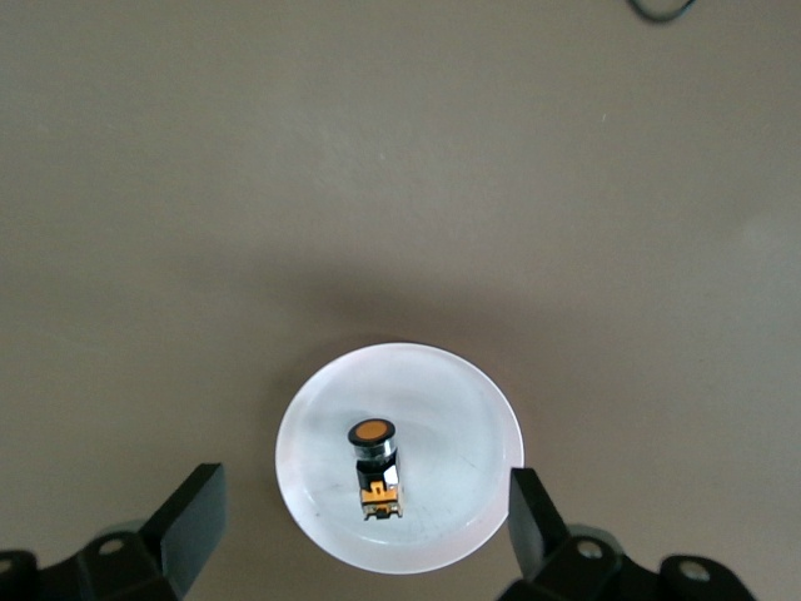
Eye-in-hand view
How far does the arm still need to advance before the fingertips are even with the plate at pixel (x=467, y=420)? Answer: around 19.8 cm
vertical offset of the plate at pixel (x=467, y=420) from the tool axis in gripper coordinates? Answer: down 5.3 cm
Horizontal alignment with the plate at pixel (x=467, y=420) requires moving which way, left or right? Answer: right
